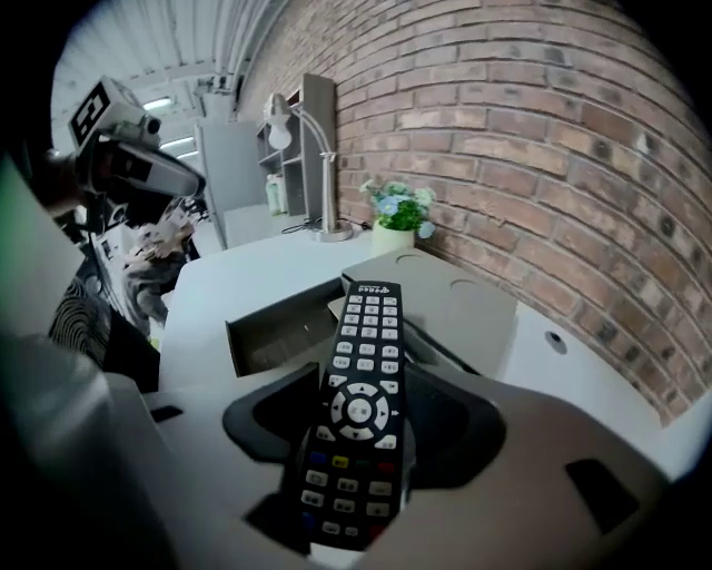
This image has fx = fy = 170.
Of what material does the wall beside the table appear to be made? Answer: The wall appears to be made of brick.
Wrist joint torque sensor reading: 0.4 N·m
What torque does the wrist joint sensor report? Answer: The wrist joint sensor reports a torque of 0.4 N·m.
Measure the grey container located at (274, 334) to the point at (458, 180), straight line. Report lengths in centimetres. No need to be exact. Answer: 47 cm
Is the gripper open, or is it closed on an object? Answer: Closed on an object
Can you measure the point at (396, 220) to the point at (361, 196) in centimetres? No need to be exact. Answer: 30 cm
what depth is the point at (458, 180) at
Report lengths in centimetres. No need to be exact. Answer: 32 cm
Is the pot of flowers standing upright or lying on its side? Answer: Standing upright
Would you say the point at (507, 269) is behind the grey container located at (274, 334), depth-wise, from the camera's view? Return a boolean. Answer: true
